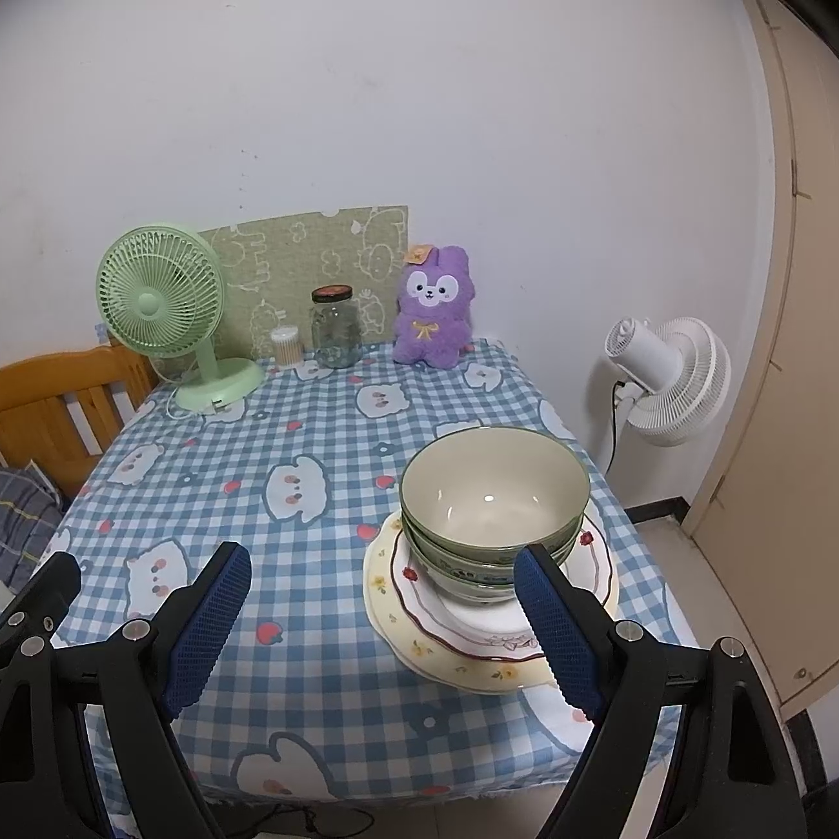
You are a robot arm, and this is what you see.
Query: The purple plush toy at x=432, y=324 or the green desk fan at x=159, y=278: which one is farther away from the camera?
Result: The purple plush toy
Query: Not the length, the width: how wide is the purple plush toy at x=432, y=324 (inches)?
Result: 4.8 in
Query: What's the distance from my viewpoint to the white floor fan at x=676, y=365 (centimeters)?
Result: 61.8 cm
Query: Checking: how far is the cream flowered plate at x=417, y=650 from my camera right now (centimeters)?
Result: 24.6 cm
